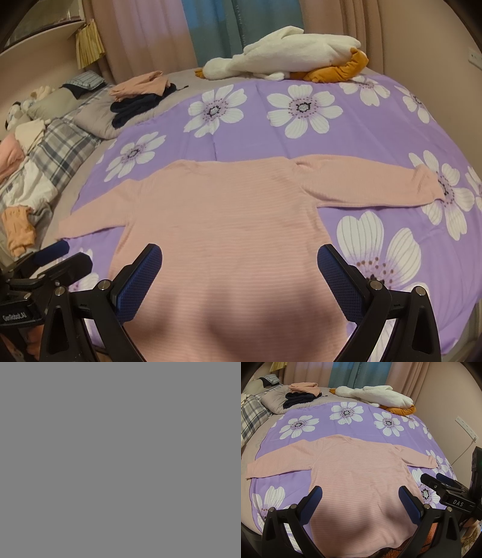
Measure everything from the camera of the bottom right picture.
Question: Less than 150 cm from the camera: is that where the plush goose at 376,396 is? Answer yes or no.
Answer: Yes

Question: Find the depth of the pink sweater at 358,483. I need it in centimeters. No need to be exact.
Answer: Approximately 27 cm

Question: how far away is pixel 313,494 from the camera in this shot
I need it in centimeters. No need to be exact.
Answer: Approximately 9 cm

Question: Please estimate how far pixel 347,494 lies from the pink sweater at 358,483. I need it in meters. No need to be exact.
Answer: Approximately 0.05 m

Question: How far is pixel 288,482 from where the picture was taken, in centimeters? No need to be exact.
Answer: Approximately 21 cm

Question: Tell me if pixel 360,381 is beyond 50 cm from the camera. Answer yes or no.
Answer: Yes

